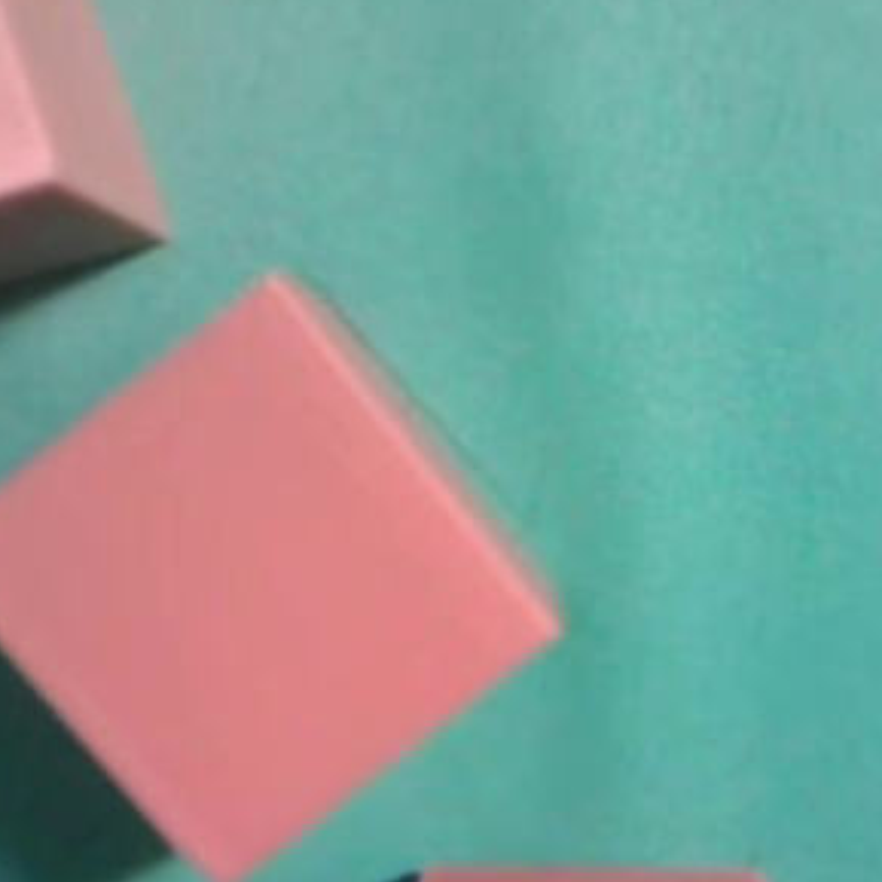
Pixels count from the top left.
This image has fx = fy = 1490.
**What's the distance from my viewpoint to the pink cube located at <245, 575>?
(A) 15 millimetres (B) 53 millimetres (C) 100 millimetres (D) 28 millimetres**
C

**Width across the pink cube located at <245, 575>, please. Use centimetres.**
3.0 centimetres

